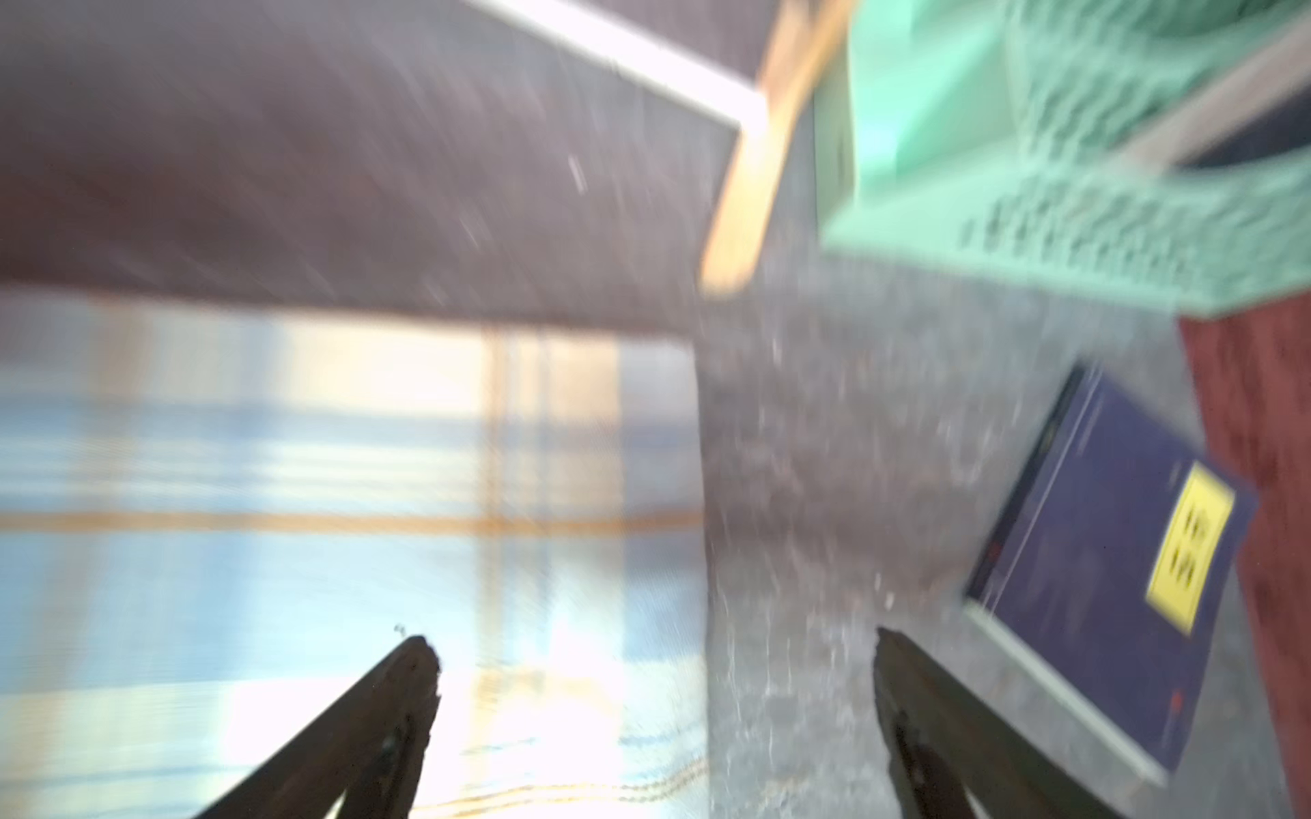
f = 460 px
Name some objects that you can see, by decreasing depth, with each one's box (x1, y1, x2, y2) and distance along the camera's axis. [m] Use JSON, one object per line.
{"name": "wooden stick", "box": [701, 0, 860, 296], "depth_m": 0.289}
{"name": "white rod", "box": [464, 0, 768, 130], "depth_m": 0.287}
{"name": "dark blue book", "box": [965, 365, 1257, 784], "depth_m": 0.270}
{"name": "mint green plastic basket", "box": [816, 0, 1311, 316], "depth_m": 0.259}
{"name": "plaid cloth", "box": [0, 290, 708, 819], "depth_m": 0.189}

